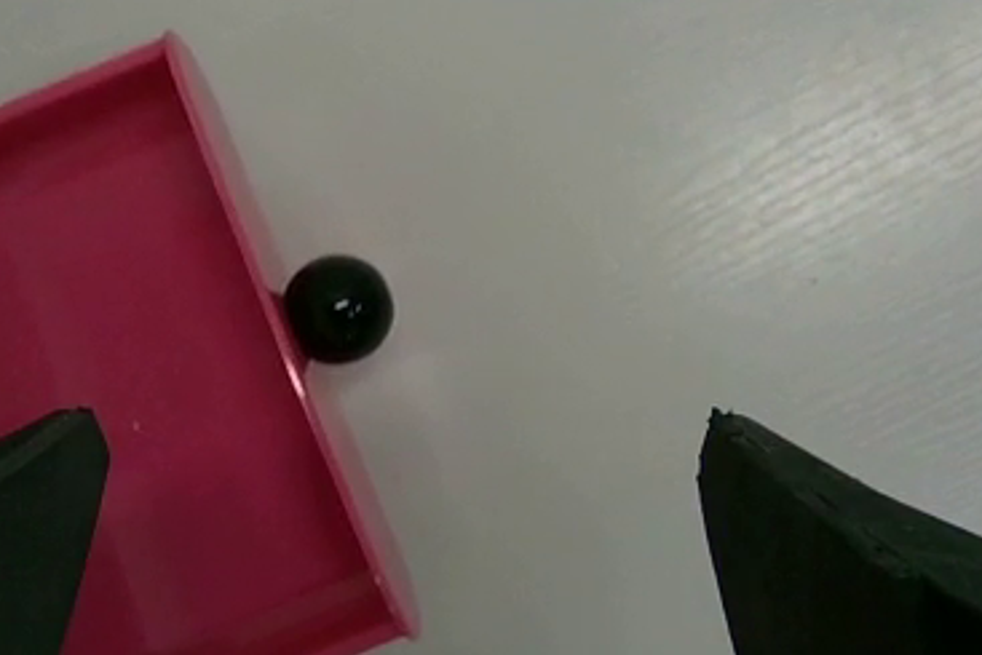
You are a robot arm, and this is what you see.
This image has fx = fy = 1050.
(1) Forward gap along the tool axis between gripper tips and the small magenta-pink plastic tray @ x=62, y=249? Reply in plain English.
Solution: Approx. 12.4 cm.
(2) left/right distance from the fingertips to the small magenta-pink plastic tray @ x=62, y=249
Reply in plain English.
Solution: I'd say 10.0 cm to the left.
(3) Are my fingertips within 7 cm of the black knob @ x=335, y=300? Reply YES or NO.
Solution: NO
